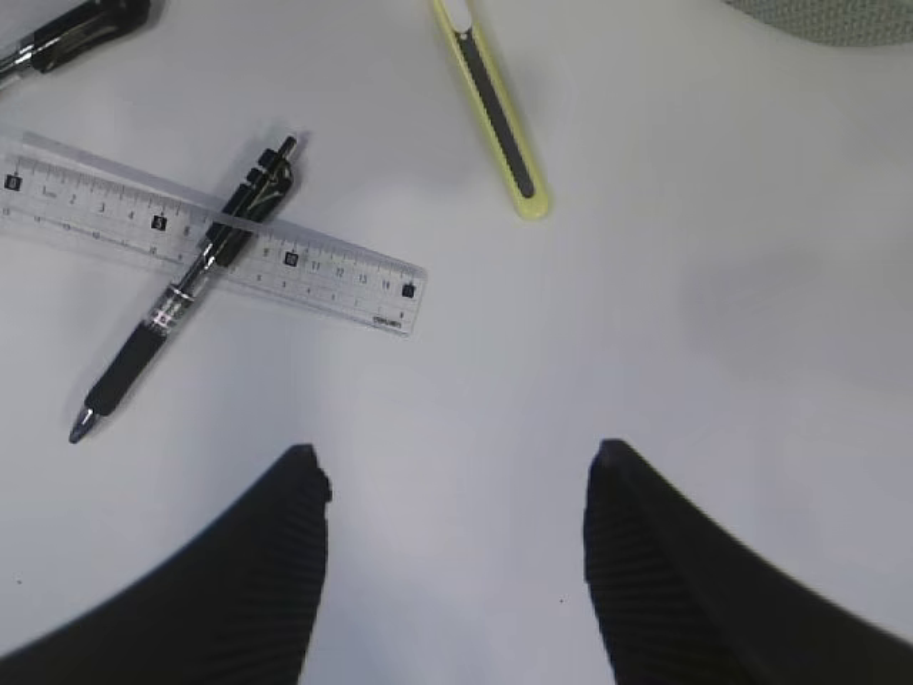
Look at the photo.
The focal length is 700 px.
Measured from the camera, the ruler is 274 mm away.
For the TCP to aim directly at the yellow knife, the required in-plane correction is 20 mm right and 29 mm up.
In the gripper's forward direction, the gap from the tips to the yellow knife measures 198 mm.
The sideways correction needed to align the end effector with the pen is 101 mm left.
